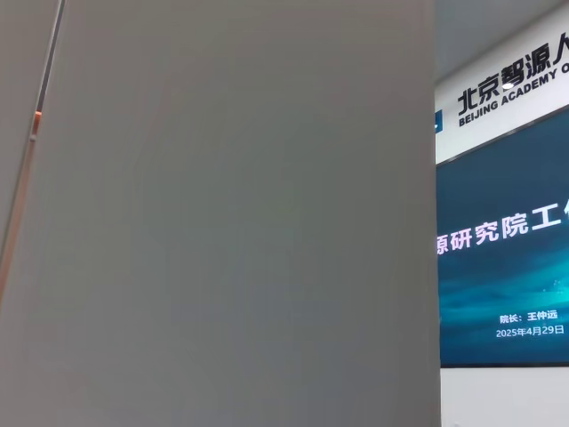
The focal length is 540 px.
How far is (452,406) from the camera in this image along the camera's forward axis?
4658 millimetres

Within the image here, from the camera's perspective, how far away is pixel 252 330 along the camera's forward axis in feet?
1.41

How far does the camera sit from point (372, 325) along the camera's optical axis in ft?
1.64

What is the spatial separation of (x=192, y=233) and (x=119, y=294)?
7.0 centimetres

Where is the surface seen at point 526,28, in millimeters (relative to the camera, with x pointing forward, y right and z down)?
(5101, 2216, -1744)

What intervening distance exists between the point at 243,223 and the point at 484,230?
15.479 ft

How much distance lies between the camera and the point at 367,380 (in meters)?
0.48

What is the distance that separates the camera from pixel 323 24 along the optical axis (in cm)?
53.3

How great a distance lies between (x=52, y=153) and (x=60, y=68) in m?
0.07

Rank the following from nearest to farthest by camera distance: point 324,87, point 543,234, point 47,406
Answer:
1. point 47,406
2. point 324,87
3. point 543,234

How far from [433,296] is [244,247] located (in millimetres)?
221

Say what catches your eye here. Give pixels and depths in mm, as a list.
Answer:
- lit screen (501, 257): 4558 mm

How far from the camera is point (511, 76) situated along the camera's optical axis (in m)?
5.27

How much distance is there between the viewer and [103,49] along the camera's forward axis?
1.351ft

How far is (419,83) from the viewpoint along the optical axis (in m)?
0.59

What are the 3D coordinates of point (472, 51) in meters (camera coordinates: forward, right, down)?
(5.416, 1.814, -1.632)

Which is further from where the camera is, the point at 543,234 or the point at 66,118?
the point at 543,234

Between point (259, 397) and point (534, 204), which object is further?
point (534, 204)
